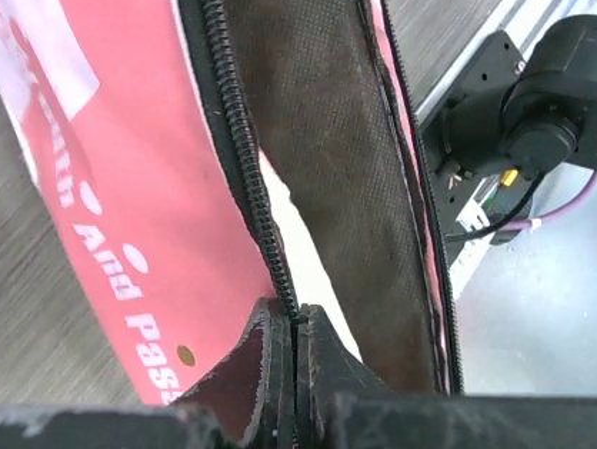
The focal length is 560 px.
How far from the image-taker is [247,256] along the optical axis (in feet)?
0.482

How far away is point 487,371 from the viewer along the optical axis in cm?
46.8

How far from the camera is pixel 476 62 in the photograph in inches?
18.03

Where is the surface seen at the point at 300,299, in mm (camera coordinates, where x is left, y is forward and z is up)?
(-1, 137, -18)

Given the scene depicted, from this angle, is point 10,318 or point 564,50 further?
point 564,50

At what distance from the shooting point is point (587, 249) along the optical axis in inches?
21.14

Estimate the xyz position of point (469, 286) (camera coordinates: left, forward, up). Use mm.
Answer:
(-141, 459, -51)

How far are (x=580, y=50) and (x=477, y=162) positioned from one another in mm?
110

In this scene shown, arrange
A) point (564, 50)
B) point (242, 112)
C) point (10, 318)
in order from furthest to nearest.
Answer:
point (564, 50), point (10, 318), point (242, 112)

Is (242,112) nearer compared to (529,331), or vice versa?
(242,112)

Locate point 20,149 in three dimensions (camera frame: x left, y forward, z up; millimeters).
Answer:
(148, 301, 40)

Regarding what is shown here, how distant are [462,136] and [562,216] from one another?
0.172m

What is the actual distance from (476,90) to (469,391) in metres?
0.246

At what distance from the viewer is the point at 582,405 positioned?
3.4 centimetres

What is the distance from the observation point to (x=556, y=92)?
0.324 meters

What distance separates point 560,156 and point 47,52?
285 millimetres

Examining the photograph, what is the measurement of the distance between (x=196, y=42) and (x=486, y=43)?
0.406 meters

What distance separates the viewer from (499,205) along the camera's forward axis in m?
0.477

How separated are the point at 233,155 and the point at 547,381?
0.478m

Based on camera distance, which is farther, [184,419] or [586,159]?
[586,159]

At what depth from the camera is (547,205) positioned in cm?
50.9

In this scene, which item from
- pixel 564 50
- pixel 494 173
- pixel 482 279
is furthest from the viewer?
pixel 482 279

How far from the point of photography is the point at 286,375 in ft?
0.345
